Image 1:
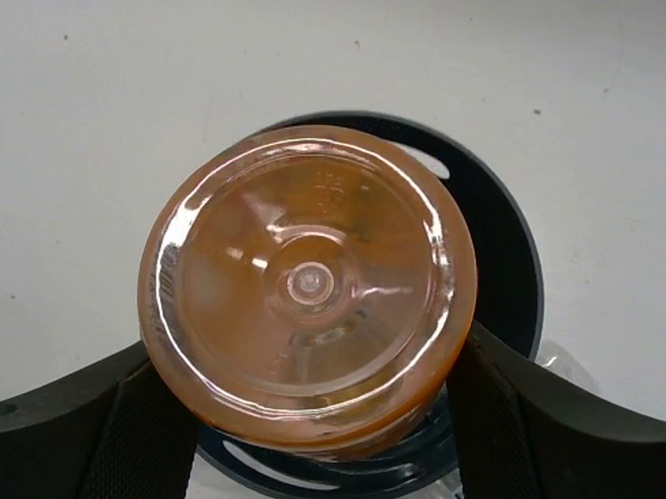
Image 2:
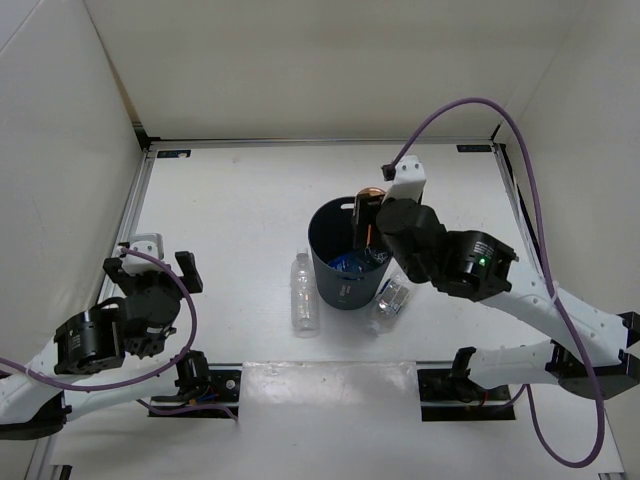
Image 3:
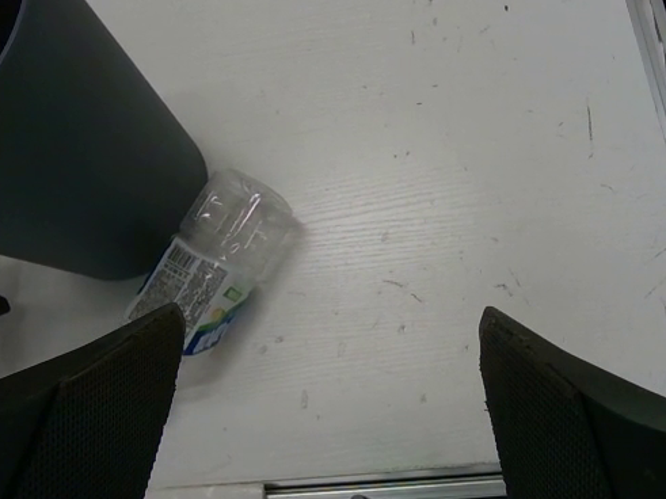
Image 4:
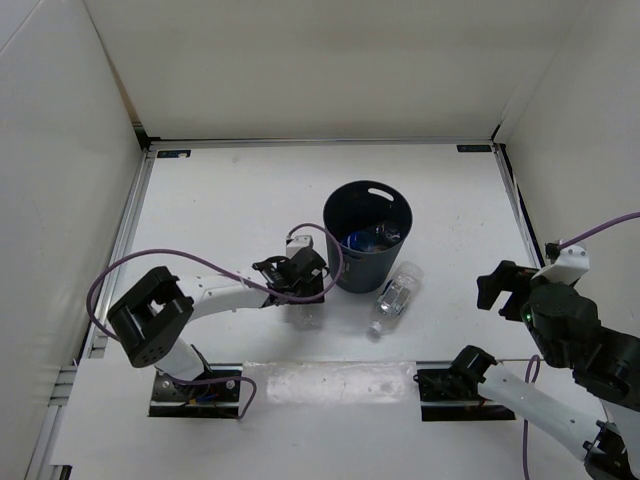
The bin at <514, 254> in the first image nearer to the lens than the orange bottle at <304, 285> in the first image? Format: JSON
{"estimate": false}
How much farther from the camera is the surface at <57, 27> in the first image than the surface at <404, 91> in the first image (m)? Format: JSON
{"estimate_m": 0.092}
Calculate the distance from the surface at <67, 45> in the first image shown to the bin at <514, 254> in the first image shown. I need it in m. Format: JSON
{"estimate_m": 0.608}
